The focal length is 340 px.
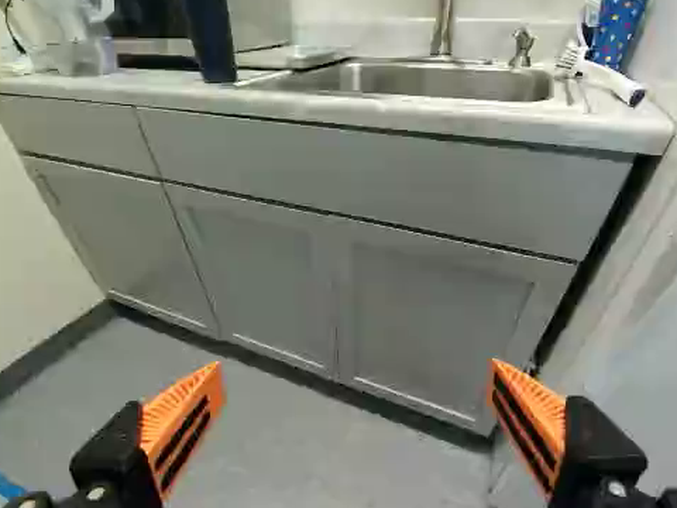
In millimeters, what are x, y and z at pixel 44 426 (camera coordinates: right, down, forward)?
(-822, 482, 907)

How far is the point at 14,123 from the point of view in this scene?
3.188 feet

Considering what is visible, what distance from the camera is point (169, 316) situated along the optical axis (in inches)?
44.93

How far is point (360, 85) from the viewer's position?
3.108 feet

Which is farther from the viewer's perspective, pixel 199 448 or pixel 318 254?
pixel 199 448

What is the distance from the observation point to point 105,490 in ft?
0.319

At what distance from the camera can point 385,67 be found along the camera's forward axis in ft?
2.965

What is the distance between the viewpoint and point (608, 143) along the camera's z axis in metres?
0.427

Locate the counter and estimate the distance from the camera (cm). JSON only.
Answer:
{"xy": [608, 120], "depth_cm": 42.3}

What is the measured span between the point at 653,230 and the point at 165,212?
0.959 m

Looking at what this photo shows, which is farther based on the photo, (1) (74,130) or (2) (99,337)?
(2) (99,337)

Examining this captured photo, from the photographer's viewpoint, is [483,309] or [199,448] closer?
[483,309]

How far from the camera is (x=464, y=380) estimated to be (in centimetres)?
74.3

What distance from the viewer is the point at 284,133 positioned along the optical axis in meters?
0.644

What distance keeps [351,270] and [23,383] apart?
3.699ft

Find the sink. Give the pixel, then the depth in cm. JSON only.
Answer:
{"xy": [425, 83], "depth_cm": 87.6}

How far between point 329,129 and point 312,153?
0.065 meters

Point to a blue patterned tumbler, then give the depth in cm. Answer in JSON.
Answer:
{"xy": [617, 30], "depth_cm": 68.2}

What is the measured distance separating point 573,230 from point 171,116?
77.2 cm

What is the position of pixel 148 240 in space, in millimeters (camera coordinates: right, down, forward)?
(-535, -34, 986)
